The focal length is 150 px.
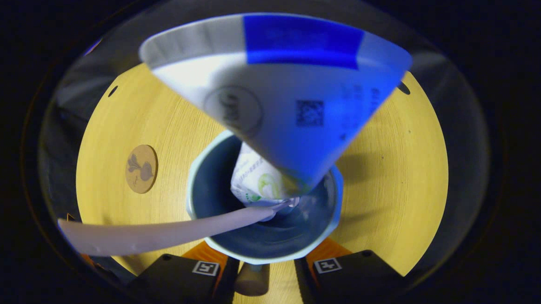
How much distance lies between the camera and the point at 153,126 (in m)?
0.191

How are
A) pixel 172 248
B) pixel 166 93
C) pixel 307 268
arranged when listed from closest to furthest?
pixel 307 268 < pixel 172 248 < pixel 166 93

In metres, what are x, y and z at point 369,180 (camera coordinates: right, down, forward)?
(0.129, 0.039, 0.160)

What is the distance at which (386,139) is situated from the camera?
6.88 inches

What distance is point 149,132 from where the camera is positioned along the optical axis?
0.188 meters

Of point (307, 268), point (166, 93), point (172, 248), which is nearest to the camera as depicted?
point (307, 268)

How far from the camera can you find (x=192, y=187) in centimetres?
7.1

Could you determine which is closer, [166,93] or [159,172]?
[159,172]

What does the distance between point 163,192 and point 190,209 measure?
0.467 feet

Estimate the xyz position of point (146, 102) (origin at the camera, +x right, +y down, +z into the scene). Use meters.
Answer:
(-0.251, -0.122, 0.208)

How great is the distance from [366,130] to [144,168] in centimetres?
33.8

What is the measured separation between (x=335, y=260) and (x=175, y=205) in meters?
0.191

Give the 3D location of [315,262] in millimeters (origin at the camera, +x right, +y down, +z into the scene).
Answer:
(27, 72, 61)

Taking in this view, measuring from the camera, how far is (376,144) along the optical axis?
17.3cm

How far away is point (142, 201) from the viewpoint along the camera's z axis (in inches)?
6.06

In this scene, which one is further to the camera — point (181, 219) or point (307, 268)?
point (181, 219)

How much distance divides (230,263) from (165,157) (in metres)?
0.182

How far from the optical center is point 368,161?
0.167 meters

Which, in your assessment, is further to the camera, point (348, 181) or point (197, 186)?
point (348, 181)

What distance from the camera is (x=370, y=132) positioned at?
0.178 m

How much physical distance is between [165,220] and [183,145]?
0.126 m

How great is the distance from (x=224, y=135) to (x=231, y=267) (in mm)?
87

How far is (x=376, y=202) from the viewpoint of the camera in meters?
0.150
